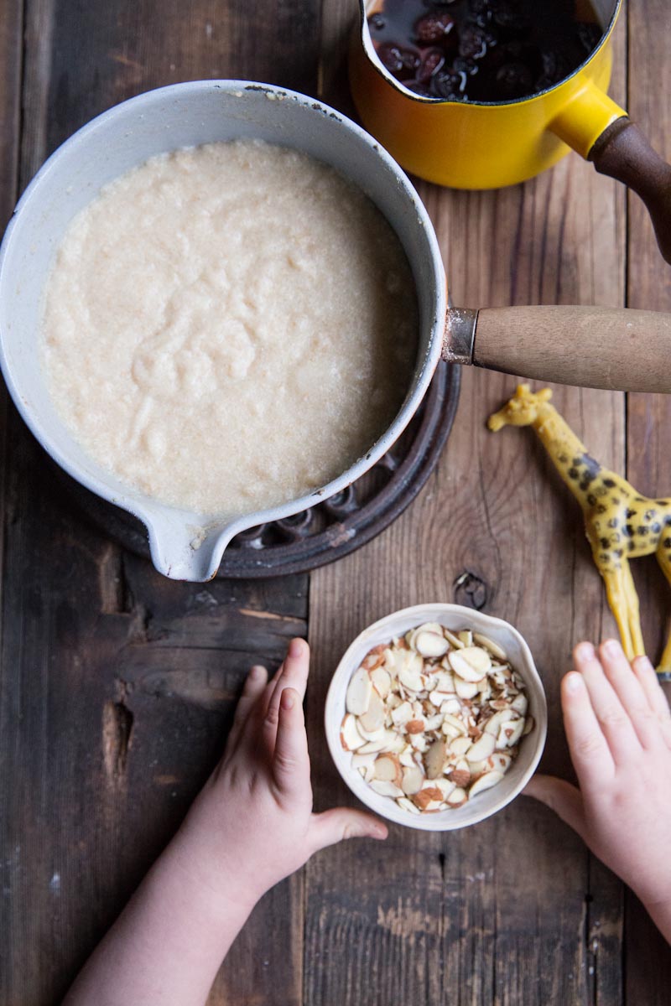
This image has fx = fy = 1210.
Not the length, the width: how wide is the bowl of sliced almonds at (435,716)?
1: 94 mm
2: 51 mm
1
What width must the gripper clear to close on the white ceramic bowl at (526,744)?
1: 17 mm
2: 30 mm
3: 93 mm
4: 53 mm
3
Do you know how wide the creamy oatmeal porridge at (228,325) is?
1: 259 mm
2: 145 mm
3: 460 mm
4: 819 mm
2
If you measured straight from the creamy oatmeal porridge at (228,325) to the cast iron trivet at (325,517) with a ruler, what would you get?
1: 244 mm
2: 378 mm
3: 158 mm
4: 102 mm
4
